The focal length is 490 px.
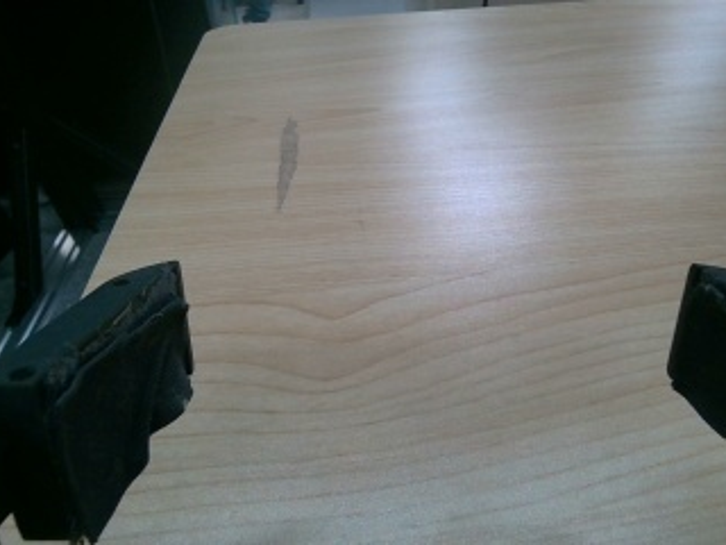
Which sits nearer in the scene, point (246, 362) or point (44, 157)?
point (246, 362)

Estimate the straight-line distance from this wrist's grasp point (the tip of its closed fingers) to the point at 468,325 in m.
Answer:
0.055

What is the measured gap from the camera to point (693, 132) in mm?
250

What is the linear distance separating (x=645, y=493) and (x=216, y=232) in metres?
0.174

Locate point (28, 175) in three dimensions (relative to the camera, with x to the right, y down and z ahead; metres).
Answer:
(-0.727, -0.210, 1.089)

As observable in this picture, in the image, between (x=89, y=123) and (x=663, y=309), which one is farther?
(x=89, y=123)

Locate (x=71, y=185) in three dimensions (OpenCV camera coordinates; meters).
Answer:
(-0.718, -0.216, 1.232)

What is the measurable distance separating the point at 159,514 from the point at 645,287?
0.167m

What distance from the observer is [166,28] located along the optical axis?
43.81 inches

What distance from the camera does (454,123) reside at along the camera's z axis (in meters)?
0.271

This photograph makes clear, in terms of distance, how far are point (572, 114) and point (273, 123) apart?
169mm

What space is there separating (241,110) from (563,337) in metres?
0.230

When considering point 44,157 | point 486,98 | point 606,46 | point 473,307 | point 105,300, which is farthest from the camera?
point 44,157

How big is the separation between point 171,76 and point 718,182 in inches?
46.56

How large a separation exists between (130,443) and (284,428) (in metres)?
0.071

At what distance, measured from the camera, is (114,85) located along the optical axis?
115.3cm

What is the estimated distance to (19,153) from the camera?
1.072 m

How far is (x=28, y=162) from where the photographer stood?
1091 mm

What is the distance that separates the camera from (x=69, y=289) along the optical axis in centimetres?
117.0

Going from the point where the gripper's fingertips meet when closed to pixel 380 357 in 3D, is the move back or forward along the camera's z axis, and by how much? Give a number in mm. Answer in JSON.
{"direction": "forward", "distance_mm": 42}

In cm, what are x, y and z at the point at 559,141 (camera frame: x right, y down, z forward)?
(10.1, -6.7, 24.9)

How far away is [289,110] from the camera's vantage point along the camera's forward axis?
0.294 m

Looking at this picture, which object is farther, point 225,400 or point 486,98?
point 486,98

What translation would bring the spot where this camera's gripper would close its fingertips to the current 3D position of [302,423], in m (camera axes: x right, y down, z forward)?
(-0.030, 0.035, 0.027)

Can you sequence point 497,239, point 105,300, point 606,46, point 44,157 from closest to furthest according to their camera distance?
point 105,300, point 497,239, point 606,46, point 44,157

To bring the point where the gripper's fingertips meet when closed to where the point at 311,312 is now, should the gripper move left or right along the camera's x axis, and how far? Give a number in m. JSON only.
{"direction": "left", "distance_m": 0.031}

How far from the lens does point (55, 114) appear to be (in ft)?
3.762
